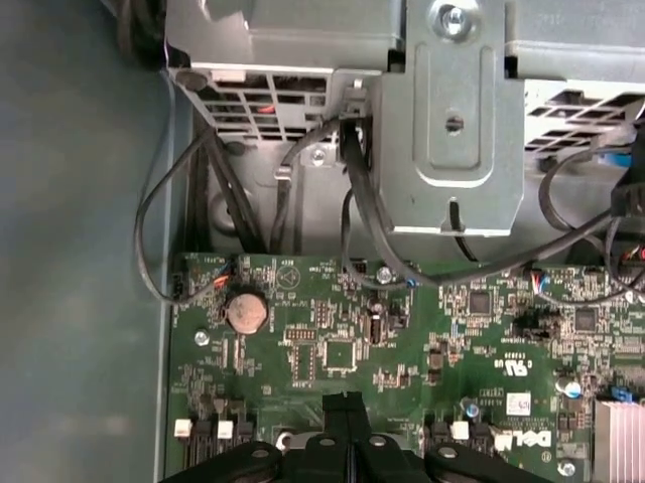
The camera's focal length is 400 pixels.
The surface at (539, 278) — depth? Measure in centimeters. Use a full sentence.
The camera sees the surface at (539, 278) at a depth of 19.5 centimeters.
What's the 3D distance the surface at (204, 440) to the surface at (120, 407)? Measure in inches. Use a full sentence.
The direct distance between the surface at (204, 440) and the surface at (120, 407) works out to 2.2 inches.
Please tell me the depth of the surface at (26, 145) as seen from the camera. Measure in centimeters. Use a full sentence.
The surface at (26, 145) has a depth from the camera of 10.6 centimeters.
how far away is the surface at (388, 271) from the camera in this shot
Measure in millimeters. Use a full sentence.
The distance from the camera to the surface at (388, 271) is 210 millimeters.
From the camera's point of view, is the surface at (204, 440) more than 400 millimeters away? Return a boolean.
false
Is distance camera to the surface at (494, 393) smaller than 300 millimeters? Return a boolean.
true
